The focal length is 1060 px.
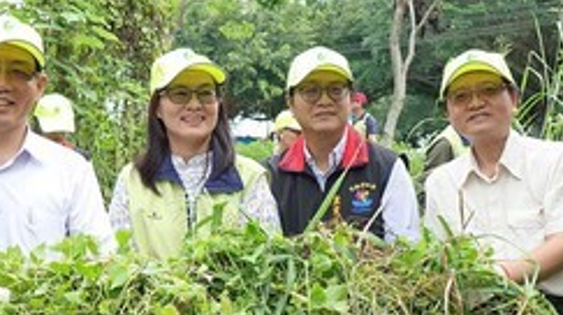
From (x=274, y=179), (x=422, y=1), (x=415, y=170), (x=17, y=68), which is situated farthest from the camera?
(x=422, y=1)

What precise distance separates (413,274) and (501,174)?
83cm

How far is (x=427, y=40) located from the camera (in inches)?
989

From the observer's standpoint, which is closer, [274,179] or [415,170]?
[274,179]

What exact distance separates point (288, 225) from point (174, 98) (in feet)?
1.45

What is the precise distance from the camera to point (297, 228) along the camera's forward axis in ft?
8.84

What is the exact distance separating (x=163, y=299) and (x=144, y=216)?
2.95 ft

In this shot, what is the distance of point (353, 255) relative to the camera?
187 cm

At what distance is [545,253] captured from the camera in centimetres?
238

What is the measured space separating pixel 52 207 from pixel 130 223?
0.87ft

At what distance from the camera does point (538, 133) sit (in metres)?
6.73

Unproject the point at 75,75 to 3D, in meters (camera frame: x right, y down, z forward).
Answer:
(-1.14, -0.45, 5.89)

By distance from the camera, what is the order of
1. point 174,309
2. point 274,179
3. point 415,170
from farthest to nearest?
1. point 415,170
2. point 274,179
3. point 174,309

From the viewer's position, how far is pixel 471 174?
2643 mm

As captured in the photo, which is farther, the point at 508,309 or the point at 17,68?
the point at 17,68

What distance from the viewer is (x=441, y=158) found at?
4981 millimetres

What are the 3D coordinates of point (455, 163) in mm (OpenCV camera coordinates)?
(439, 16, 2697)

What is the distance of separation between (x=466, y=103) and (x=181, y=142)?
0.70 m

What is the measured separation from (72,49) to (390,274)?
14.4 feet

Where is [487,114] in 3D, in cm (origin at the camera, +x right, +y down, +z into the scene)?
(50, -10, 260)

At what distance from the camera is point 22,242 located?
2310 millimetres

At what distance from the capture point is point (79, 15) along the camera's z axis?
573cm

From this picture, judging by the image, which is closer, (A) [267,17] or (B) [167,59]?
(B) [167,59]
